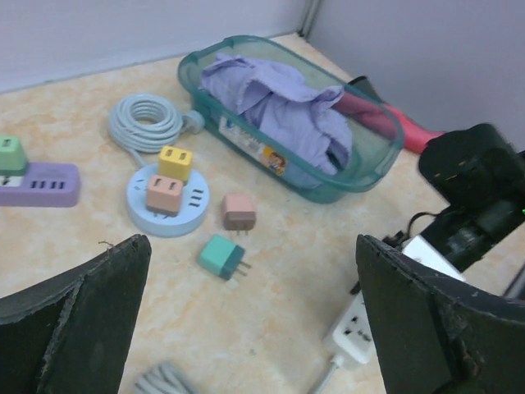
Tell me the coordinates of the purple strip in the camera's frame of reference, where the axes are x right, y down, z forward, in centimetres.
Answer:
(-29.7, -1.7, 42.3)
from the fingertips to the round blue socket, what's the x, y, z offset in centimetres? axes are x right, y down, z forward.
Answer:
(-13.3, 0.7, 29.0)
